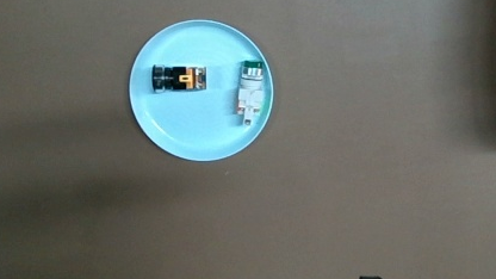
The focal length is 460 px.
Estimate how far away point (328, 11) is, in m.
0.589
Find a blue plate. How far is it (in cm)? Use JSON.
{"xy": [196, 125], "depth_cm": 62.2}
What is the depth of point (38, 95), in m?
0.613
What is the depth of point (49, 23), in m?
0.591
